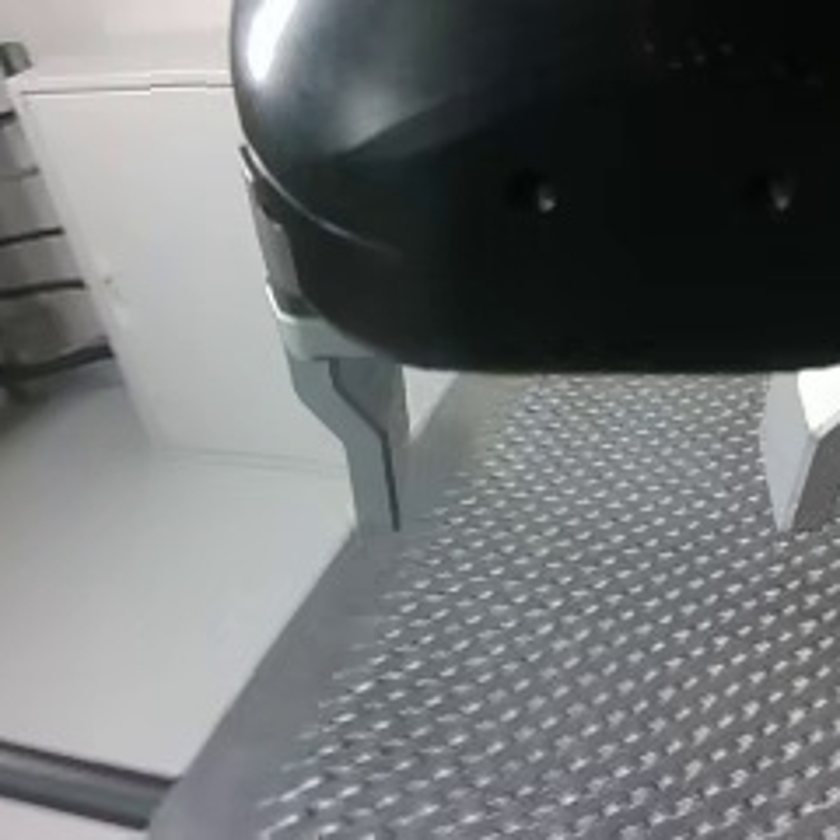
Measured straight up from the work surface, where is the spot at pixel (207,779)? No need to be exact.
0 mm
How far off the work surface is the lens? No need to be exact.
397 mm
